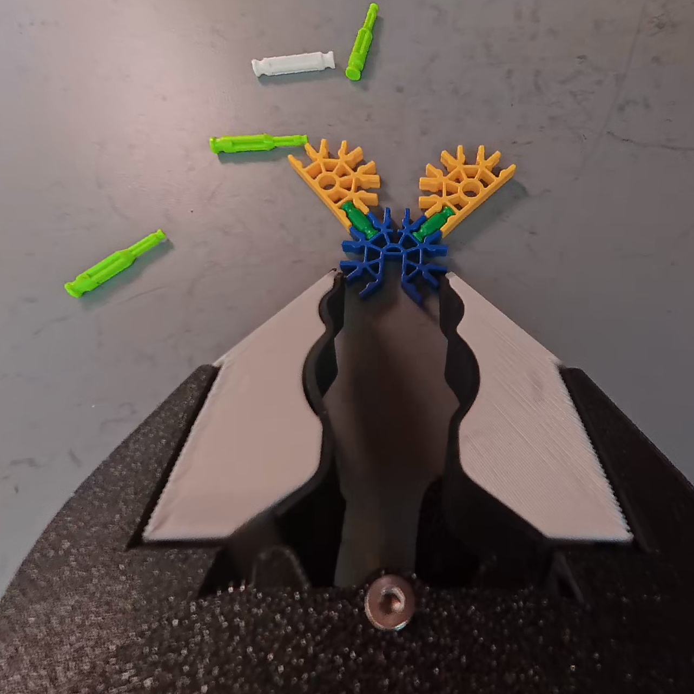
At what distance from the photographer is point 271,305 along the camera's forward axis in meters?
0.159

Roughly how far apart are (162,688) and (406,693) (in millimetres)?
25

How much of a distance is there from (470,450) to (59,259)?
168 millimetres

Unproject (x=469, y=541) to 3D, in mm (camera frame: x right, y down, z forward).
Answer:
(22, 33, 75)

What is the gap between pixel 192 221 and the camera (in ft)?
0.560

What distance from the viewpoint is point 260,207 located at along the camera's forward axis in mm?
168

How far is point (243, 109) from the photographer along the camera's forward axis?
0.179m

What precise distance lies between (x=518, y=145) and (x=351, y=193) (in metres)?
0.069

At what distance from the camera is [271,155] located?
173mm

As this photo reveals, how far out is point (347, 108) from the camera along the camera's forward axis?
17.3 centimetres

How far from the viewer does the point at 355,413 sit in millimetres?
146

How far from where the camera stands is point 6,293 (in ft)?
0.568

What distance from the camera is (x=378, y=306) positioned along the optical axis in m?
0.153

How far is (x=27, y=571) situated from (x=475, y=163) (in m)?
0.166

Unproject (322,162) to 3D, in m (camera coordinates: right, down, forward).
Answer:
(-0.008, -0.070, 0.162)

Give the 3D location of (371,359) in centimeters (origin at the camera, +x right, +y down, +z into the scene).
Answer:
(1.0, 0.4, 14.9)

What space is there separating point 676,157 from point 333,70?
0.141 metres

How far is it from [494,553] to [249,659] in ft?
0.130
